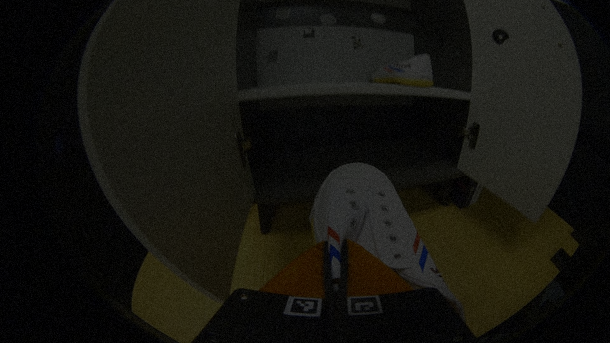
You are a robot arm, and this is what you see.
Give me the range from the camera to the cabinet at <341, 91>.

27.7 cm.

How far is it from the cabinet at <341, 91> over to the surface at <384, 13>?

42.9 cm.

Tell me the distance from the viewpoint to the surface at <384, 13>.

37.5 cm.

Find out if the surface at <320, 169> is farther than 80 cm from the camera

No.

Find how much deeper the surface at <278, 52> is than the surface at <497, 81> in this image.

26.9 cm.

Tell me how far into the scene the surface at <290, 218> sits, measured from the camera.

45.9 cm.

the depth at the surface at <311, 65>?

48.3 cm.

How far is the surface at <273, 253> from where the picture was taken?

36.7 cm.

